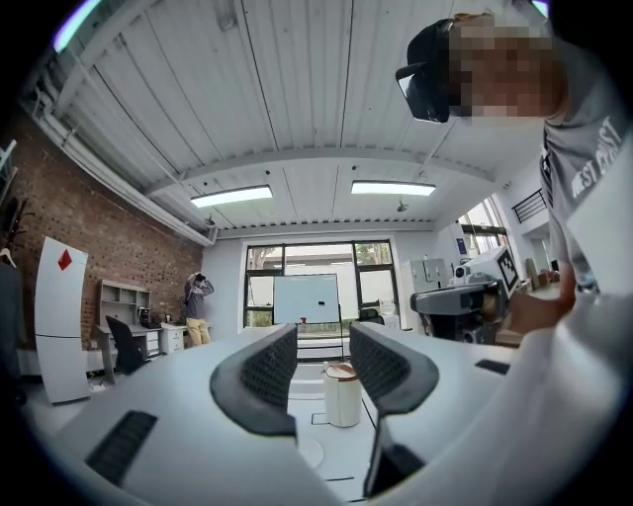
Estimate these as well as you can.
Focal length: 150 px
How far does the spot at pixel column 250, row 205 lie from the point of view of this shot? About 2466 millimeters.
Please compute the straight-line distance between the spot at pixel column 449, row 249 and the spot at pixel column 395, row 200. About 2019 millimeters.
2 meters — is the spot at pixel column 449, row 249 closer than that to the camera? No.
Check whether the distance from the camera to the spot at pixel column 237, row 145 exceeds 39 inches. Yes.
